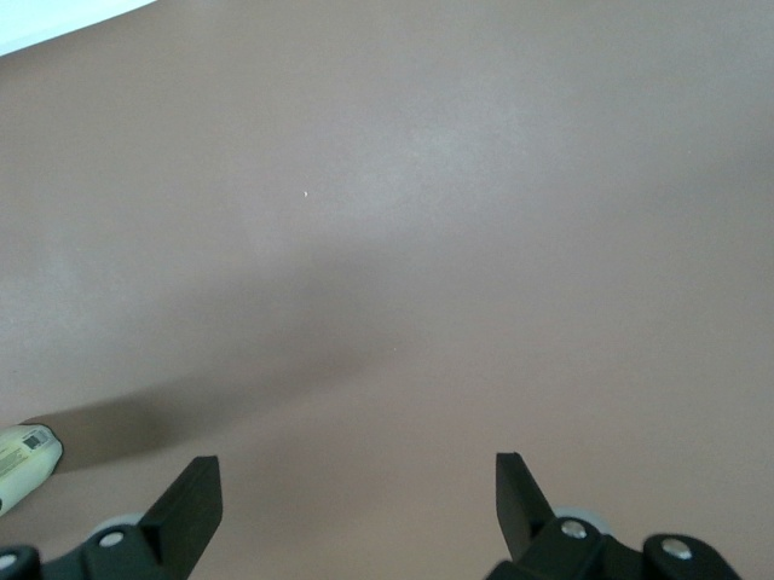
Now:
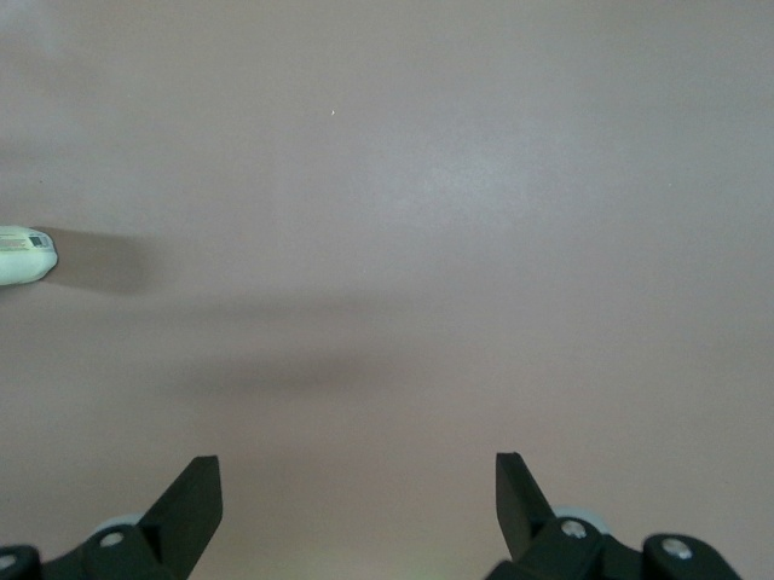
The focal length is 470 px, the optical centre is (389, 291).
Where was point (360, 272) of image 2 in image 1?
[391, 350]
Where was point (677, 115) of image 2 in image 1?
[675, 71]
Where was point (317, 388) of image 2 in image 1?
[384, 482]
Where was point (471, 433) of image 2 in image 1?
[557, 472]
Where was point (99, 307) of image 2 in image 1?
[126, 479]
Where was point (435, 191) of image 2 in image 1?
[443, 239]
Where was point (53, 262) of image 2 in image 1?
[59, 452]
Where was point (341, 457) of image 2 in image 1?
[432, 541]
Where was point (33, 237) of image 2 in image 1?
[27, 439]
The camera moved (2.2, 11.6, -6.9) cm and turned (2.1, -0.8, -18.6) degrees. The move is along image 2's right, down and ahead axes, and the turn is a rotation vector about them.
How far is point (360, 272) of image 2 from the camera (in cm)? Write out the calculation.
Same point in image 1: (391, 350)
Lens distortion: small
With the camera's turn undone = (391, 350) rotated by (-2.1, 0.8, 18.6) degrees = (376, 366)
Shift in y = 366 - 272 = 94 px
Pixels from centre = 366 - 291 = 75 px
Depth = (focal length * move down - pixels from centre * move ahead) / shift = (470 * 11.6 - 75 * (-6.9)) / 94 = (5452 - (-517.5)) / 94 = 5969.5 / 94 = 63.5 cm
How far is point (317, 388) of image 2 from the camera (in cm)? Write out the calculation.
Same point in image 1: (384, 482)
Lens distortion: small
With the camera's turn undone = (384, 482) rotated by (-2.1, 0.8, 18.6) degrees = (326, 491)
Shift in y = 491 - 388 = 103 px
Pixels from centre = 491 - 291 = 200 px
Depth = (focal length * move down - pixels from centre * move ahead) / shift = (470 * 11.6 - 200 * (-6.9)) / 103 = (5452 - (-1380)) / 103 = 6832 / 103 = 66.3 cm
